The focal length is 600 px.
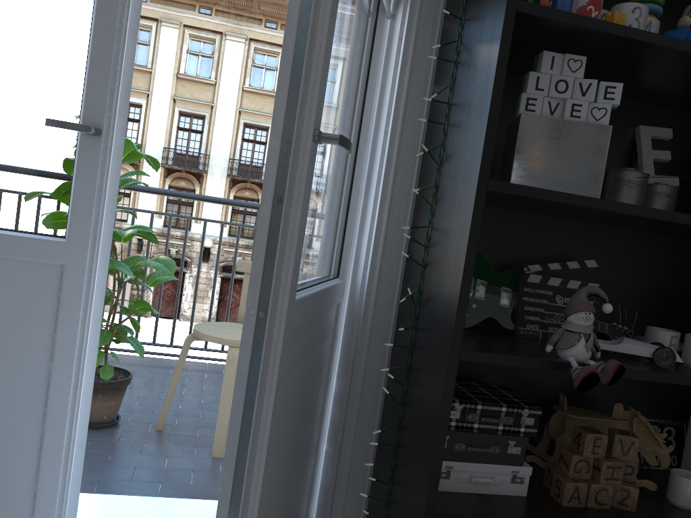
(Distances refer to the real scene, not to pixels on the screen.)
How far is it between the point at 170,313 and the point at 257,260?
23.3 m

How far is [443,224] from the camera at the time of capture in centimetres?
117

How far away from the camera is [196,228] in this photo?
23.0 meters

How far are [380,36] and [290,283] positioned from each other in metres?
0.80

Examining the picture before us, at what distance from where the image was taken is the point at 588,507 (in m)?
1.21

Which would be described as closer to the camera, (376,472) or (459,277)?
(459,277)

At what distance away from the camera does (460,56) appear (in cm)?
120

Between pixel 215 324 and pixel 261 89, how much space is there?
21.8 m

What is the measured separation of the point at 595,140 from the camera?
110cm

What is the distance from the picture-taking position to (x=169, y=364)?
3.44m

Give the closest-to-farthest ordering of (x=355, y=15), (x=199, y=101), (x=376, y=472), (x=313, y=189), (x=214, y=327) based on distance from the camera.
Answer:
1. (x=313, y=189)
2. (x=355, y=15)
3. (x=376, y=472)
4. (x=214, y=327)
5. (x=199, y=101)

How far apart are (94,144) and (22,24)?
30 cm

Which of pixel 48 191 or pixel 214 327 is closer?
pixel 48 191

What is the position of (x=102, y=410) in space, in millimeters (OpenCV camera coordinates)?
(-952, 574, 2342)

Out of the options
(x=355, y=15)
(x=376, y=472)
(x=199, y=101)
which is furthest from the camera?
(x=199, y=101)

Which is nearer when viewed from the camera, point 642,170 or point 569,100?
point 569,100

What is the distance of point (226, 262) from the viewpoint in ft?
76.4

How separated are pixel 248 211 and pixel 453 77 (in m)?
22.8

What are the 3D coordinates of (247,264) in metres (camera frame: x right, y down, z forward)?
(-0.45, 0.00, 2.73)

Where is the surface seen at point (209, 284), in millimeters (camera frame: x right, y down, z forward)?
(-5287, 819, 23268)

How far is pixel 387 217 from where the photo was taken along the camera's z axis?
1.37 meters

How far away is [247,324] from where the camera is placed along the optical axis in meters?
0.97

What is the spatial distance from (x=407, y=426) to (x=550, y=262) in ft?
1.79
